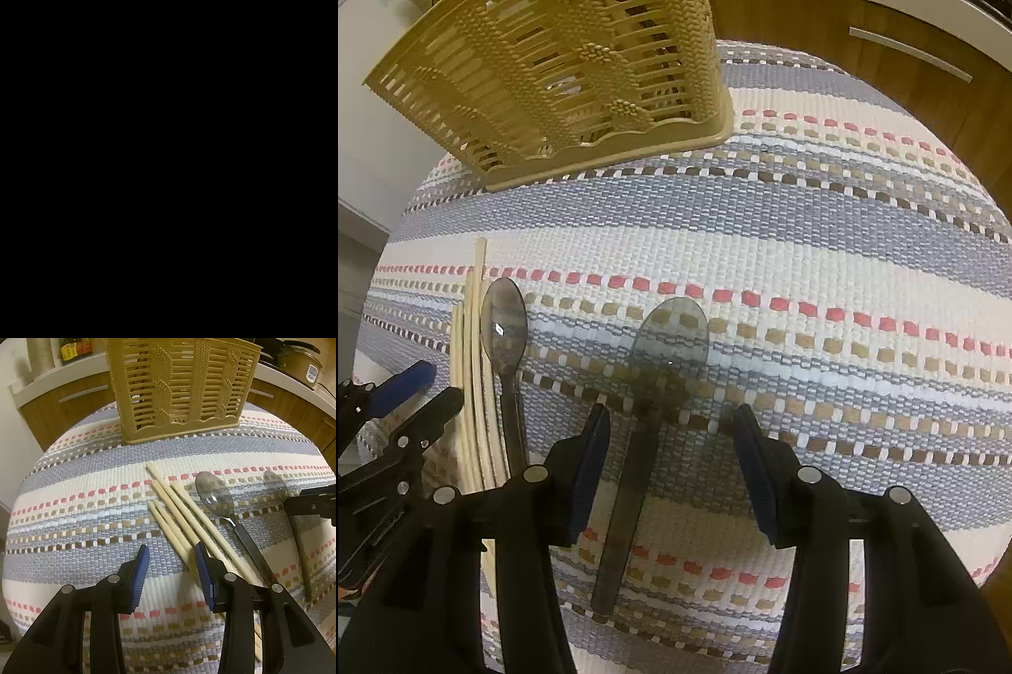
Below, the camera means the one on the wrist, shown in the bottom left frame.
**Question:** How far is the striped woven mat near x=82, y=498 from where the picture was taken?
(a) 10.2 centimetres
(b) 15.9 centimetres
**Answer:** b

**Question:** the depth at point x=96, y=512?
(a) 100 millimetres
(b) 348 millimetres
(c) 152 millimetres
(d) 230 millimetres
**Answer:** c

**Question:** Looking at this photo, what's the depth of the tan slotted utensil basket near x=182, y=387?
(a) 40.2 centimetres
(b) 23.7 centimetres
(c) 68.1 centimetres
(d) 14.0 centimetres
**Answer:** d

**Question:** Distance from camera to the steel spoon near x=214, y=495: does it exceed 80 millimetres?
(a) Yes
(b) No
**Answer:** a

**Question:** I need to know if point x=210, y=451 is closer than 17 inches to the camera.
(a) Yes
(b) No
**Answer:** a

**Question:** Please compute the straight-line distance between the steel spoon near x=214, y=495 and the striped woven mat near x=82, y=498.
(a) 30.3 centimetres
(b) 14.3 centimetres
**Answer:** b

